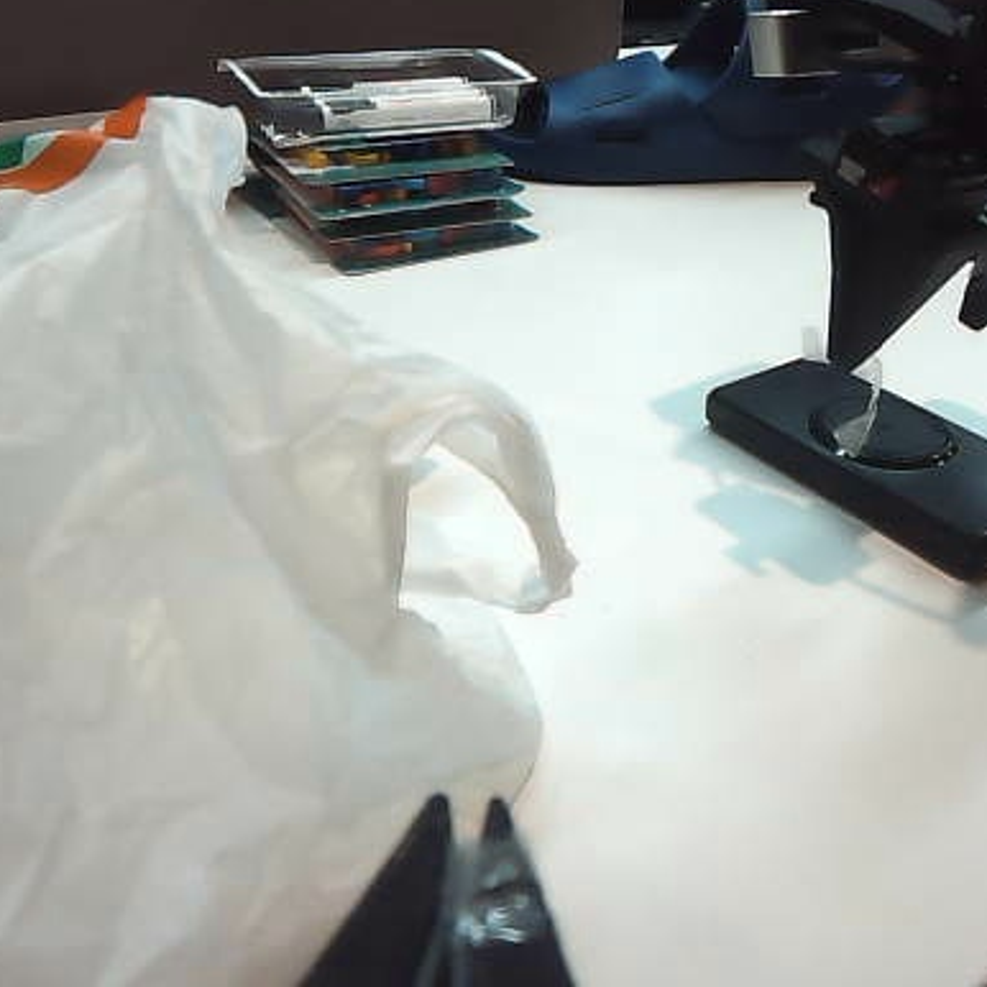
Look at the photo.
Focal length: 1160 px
Relative to the gripper, is the bag at (72, 530) on the left?

yes

From the fingertips, how far forward (along the gripper axis) is the bag at (72, 530)? Give it in mm. A rough figure will do.

roughly 136 millimeters

